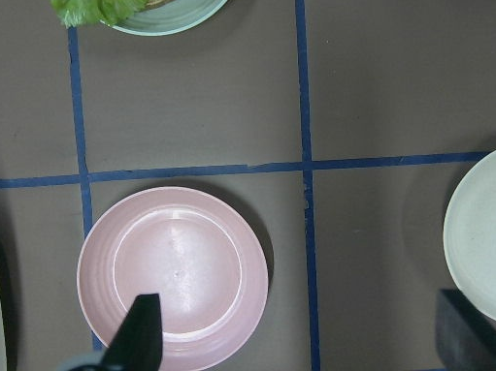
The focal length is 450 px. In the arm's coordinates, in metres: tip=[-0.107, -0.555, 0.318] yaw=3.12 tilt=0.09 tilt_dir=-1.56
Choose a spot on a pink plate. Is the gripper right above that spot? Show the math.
Pink plate: at (172, 274)
Going straight down, the gripper lands at: (275, 185)
Gap right in the picture: about -0.117 m
Gap up in the picture: about -0.097 m
Picture right, in the arm's axes = (cos(yaw), sin(yaw)) = (cos(3.12), sin(3.12)) = (-1.000, 0.022)
Picture up, in the arm's axes = (-sin(yaw), cos(yaw)) = (-0.022, -1.000)
Move = gap right * picture right + gap up * picture up = -0.117 * (-1.000, 0.022) + (-0.097) * (-0.022, -1.000) = (0.119, 0.094) m
New position = tip + move = (-0.107, -0.555) + (0.119, 0.094) = (0.012, -0.461) m
Length of the move = sqrt(0.119^2 + 0.094^2) = 0.152 m
Lined up (within 0.02 m)? 0.152 >= 0.02, so no
